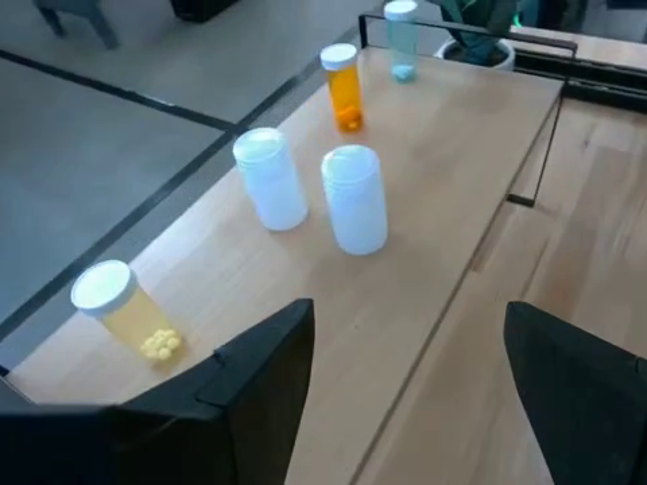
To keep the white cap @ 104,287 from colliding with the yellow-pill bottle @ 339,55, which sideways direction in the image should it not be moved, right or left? Right.
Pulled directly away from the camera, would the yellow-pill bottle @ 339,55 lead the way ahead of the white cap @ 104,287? Yes.
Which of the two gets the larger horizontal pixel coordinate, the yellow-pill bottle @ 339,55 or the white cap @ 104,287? The yellow-pill bottle.
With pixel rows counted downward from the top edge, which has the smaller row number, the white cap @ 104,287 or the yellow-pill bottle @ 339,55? The yellow-pill bottle.
